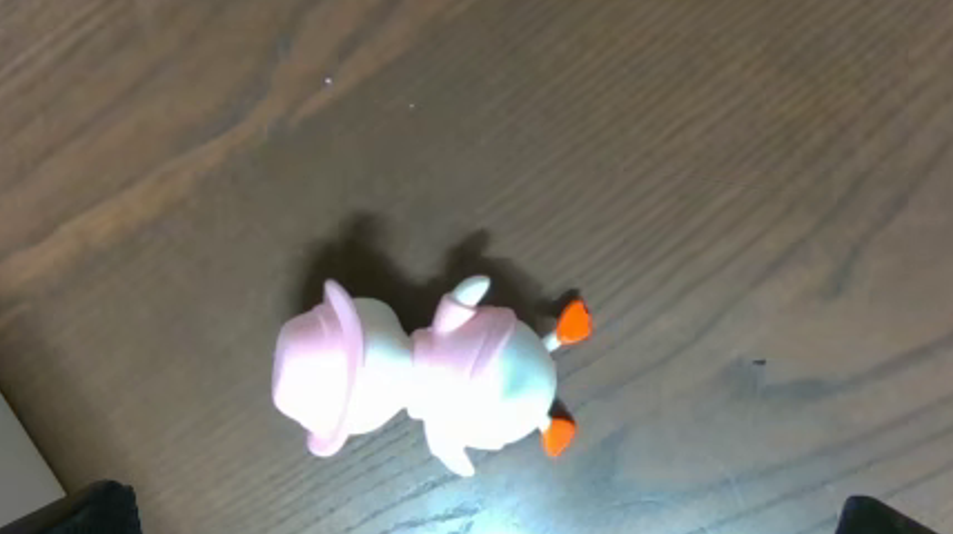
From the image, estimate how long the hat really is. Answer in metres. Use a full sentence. The real-world length of the hat comes to approximately 0.053 m.
